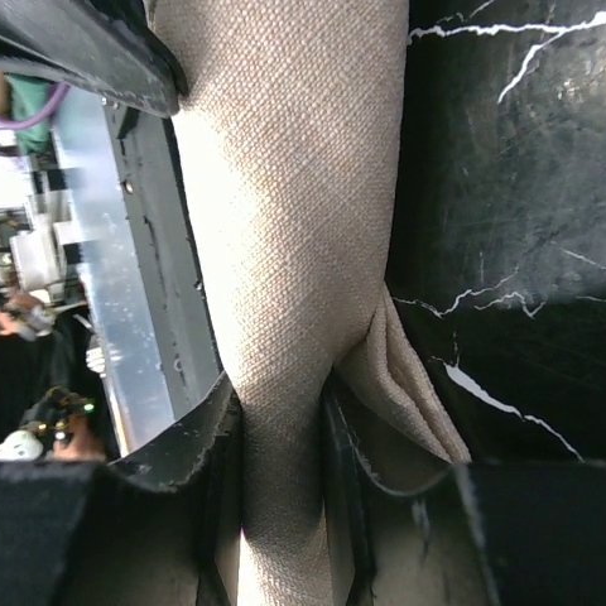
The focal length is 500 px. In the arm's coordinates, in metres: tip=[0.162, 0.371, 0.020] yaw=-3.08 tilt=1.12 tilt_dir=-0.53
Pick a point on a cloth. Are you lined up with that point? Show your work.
Cloth: at (288, 120)
Where the gripper would land, going straight down: (324, 362)
Offset right in the image ≈ 0.026 m, ignoring height (the point only appears left of the landing spot because of the viewpoint)
Offset up in the image ≈ 0.071 m
Image right, in the arm's axes = (cos(yaw), sin(yaw)) = (cos(-3.08), sin(-3.08)) = (-0.998, -0.062)
Image up, in the arm's axes = (-sin(yaw), cos(yaw)) = (0.062, -0.998)
Move = offset right × image right + offset up × image up = 0.026 × (-0.998, -0.062) + 0.071 × (0.062, -0.998) = (-0.022, -0.072) m
Goal = tip + move = (0.162, 0.371) + (-0.022, -0.072) = (0.140, 0.299) m
Length of the move = √((-0.022)² + (-0.072)²) = 0.075 m
Lined up (within 0.02 m)? 0.075 ≥ 0.02, so no
